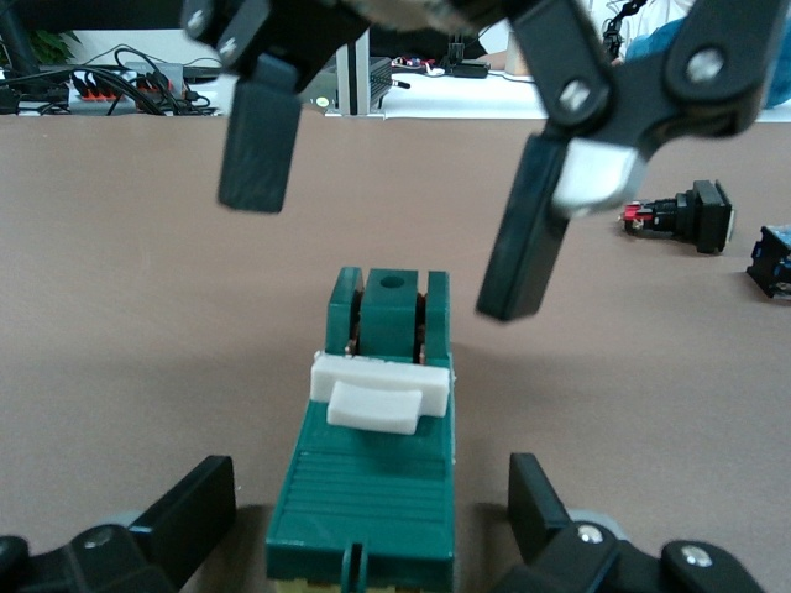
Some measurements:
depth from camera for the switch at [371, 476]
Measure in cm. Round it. 12
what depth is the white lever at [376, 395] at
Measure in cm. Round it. 13
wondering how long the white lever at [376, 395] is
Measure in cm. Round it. 4
